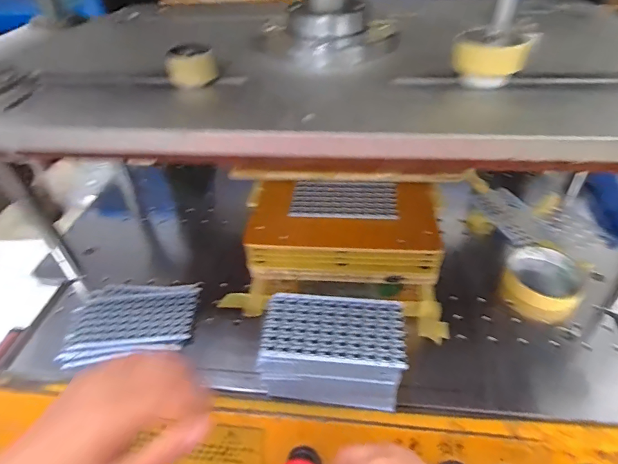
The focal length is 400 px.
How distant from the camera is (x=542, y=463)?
0.33 metres

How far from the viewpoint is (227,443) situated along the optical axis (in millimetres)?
368

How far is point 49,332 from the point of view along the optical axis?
1.442 ft

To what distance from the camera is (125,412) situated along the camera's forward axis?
0.757 ft

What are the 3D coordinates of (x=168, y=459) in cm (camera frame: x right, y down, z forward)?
(-8.3, 13.5, 23.7)

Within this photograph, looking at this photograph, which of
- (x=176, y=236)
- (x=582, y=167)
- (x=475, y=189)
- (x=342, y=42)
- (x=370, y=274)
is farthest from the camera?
(x=176, y=236)

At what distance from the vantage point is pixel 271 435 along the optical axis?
1.166 ft

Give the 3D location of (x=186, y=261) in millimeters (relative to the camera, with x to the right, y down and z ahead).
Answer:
(-253, 62, 822)

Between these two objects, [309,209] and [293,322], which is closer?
[293,322]

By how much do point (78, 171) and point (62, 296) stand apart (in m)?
0.33

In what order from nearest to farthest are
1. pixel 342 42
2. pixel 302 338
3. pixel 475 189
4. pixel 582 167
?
pixel 582 167, pixel 302 338, pixel 342 42, pixel 475 189

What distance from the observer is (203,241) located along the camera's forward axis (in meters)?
0.81

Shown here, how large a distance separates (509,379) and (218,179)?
0.59 meters

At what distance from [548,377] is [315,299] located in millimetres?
435

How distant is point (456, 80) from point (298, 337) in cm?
24.3

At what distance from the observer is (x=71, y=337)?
42.7cm

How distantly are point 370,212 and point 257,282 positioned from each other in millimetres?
158

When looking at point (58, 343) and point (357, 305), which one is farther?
point (58, 343)

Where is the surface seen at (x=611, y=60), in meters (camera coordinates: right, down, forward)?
(0.261, -0.147, 0.338)

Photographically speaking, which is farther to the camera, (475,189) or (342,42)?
(475,189)

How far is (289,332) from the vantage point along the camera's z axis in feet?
1.11

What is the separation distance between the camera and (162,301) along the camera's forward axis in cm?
44.9

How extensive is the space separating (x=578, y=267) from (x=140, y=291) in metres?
0.51
